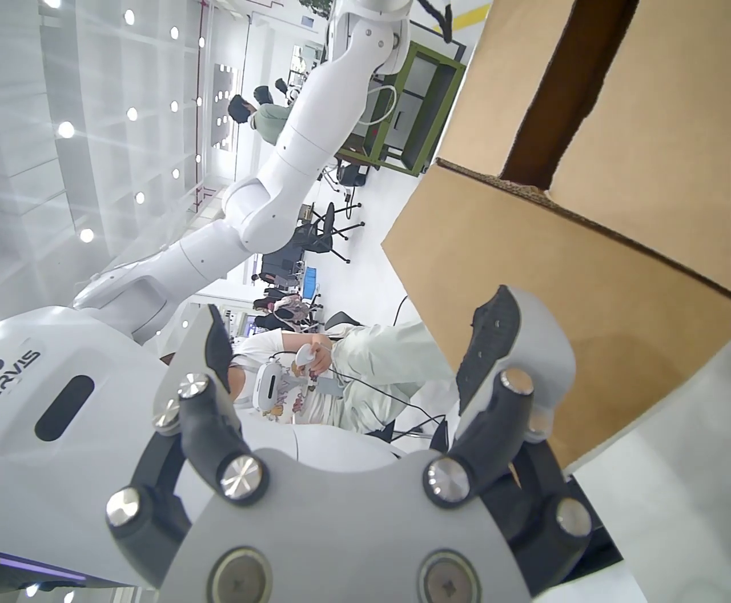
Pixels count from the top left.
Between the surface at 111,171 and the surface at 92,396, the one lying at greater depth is the surface at 111,171.
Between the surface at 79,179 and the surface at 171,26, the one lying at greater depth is the surface at 171,26.
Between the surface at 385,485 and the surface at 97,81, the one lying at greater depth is the surface at 97,81.
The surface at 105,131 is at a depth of 3.7 m.
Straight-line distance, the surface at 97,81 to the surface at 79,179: 1.4 m.
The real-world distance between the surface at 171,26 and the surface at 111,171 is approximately 2.7 m.
